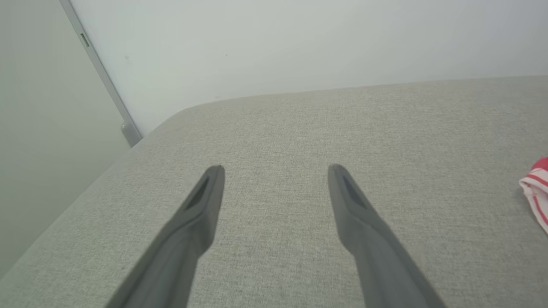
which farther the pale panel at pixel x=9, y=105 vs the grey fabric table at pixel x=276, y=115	The pale panel.
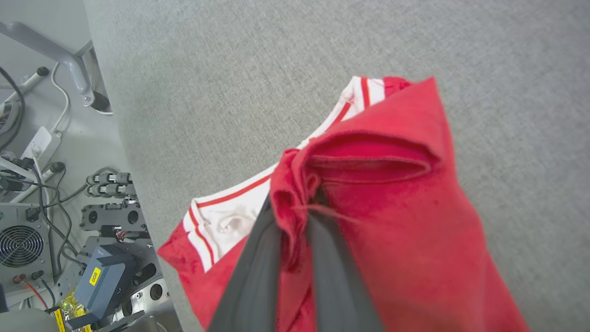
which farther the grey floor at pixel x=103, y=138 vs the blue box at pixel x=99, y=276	The grey floor.
